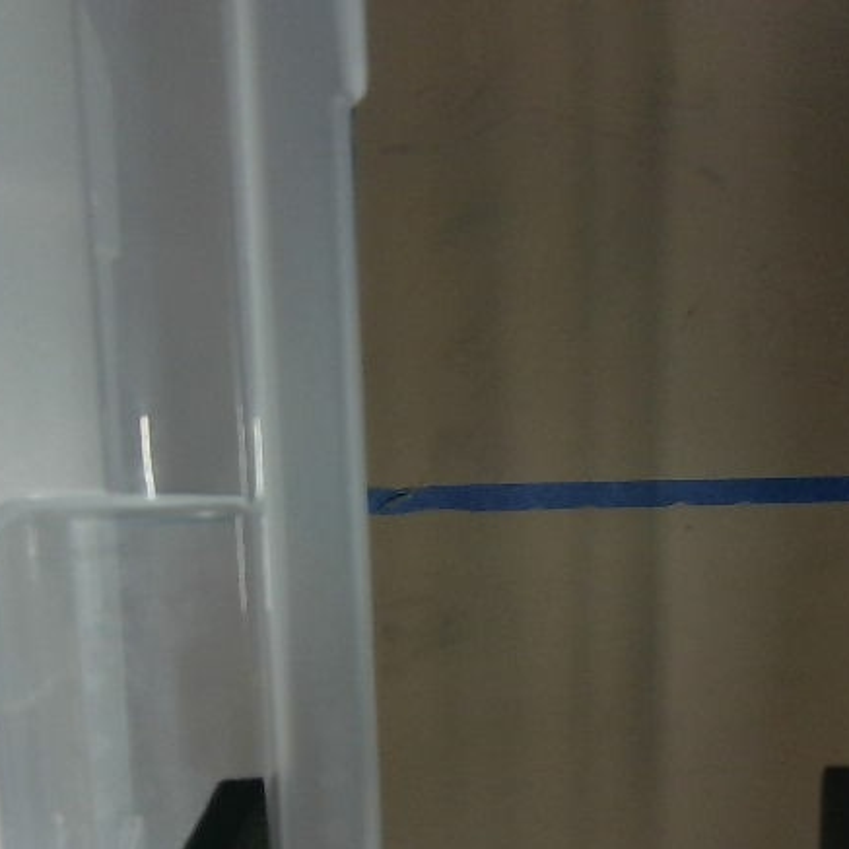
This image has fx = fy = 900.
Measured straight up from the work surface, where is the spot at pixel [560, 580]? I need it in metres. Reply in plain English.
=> It's 0.000 m up.
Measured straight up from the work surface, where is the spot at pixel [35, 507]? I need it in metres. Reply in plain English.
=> It's 0.015 m up.
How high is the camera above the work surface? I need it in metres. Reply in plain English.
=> The camera is at 0.312 m.
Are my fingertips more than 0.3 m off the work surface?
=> no
